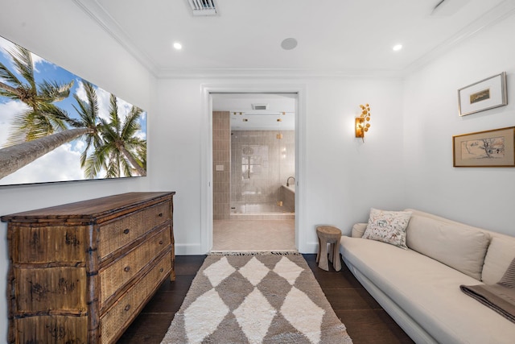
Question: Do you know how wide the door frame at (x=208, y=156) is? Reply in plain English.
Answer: 4.8 ft wide.

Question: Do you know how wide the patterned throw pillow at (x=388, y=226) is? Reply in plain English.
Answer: 1.5 ft wide.

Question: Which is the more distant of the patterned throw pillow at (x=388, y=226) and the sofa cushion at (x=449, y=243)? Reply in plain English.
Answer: the patterned throw pillow

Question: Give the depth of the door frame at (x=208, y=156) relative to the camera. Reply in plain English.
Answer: Maybe 10.1 ft.

